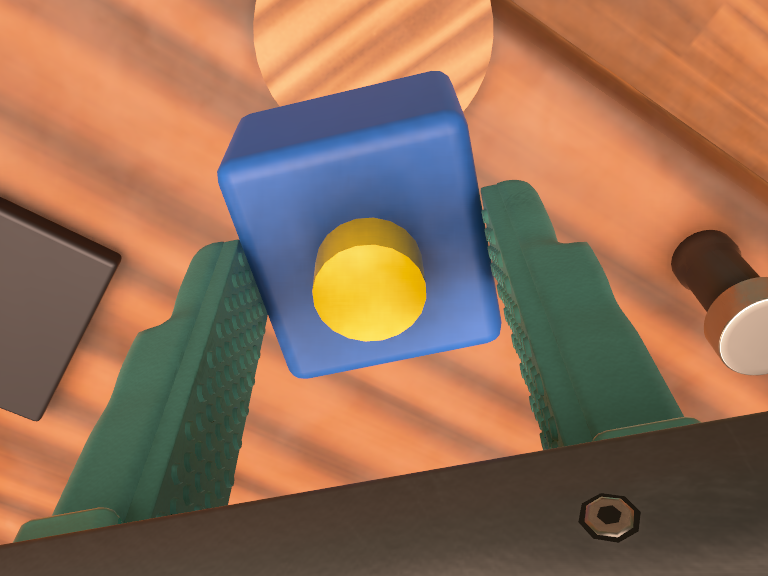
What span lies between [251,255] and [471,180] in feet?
0.154

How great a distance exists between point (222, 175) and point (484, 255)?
0.055 meters

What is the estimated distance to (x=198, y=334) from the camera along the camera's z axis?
0.397 ft

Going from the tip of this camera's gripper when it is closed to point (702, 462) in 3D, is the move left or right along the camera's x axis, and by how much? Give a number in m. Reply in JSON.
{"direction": "right", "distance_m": 0.030}

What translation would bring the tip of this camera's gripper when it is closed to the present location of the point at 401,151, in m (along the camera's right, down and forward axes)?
(0.006, -0.018, -0.017)

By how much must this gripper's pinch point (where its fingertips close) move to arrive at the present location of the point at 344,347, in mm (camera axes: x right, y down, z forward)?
(-6, 21, 6)

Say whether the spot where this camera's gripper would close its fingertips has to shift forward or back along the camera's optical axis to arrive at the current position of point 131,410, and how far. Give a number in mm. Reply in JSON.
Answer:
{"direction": "back", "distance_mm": 47}

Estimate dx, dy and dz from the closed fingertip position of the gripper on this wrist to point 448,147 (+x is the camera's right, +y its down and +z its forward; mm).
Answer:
(15, -19, -17)

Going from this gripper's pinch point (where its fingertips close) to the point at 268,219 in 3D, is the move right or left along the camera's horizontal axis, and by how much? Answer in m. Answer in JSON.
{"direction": "left", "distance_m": 0.020}

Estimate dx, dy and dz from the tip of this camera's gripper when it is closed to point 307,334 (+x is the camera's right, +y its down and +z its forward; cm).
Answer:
(-1.4, 1.8, 0.4)

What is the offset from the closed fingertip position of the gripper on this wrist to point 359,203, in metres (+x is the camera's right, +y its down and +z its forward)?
(-0.002, -0.009, -0.012)

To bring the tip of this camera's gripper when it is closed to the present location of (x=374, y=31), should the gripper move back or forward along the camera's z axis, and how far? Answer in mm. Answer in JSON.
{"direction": "forward", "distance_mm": 145}

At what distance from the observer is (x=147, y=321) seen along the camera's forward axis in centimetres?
37.9

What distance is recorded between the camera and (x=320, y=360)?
0.526 ft

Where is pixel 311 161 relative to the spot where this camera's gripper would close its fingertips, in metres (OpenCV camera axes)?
(-0.011, -0.017, -0.016)

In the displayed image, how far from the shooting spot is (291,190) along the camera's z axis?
5.46 inches

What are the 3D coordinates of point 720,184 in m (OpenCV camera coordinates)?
(0.162, -0.050, 0.346)

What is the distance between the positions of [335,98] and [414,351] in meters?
0.058

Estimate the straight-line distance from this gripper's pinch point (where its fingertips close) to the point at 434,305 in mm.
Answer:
18

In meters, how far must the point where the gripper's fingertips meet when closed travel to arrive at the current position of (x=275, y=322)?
0.025
